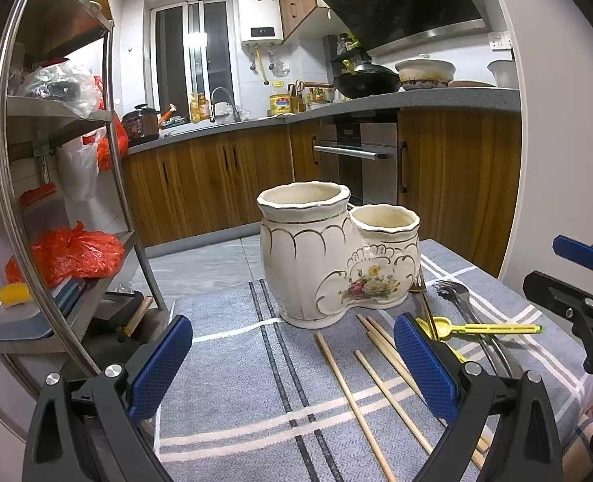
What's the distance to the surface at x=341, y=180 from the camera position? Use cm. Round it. about 105 centimetres
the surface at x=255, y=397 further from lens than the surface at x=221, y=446 yep
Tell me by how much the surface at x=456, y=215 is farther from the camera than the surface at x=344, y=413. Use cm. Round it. about 35 centimetres
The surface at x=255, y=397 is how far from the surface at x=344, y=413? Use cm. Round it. about 7 centimetres
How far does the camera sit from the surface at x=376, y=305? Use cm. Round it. about 26 centimetres
